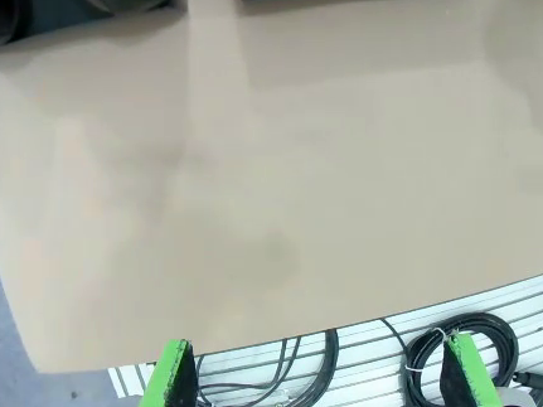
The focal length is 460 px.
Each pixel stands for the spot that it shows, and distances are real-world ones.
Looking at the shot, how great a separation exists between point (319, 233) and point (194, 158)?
0.132m

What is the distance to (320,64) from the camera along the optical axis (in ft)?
1.298

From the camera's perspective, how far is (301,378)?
58.3 centimetres

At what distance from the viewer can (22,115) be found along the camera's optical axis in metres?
0.398

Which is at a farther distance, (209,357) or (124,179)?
(209,357)

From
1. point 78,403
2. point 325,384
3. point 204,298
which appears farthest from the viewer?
point 78,403

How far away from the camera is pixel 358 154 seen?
406 mm

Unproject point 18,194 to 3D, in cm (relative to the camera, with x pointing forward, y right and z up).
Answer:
(40.8, -25.3, 1.1)

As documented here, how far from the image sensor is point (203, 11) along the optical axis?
388mm

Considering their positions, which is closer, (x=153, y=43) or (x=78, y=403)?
(x=153, y=43)

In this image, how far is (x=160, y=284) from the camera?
41.9 centimetres

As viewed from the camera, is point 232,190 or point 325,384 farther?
point 325,384

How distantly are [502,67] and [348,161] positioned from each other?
18.5cm

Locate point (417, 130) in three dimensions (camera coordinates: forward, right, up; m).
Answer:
(0.403, 0.134, 0.068)

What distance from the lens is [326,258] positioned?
0.417 metres

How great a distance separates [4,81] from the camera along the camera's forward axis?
393mm

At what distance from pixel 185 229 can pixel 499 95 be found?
0.328 m

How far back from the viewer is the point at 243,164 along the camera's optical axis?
406 millimetres

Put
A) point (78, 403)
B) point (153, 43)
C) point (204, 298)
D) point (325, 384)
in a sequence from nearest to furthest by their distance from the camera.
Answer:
point (153, 43)
point (204, 298)
point (325, 384)
point (78, 403)

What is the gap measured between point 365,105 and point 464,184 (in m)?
0.122

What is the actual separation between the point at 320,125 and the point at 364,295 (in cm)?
16.5

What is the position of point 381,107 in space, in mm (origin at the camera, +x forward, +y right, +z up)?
(400, 99, 88)
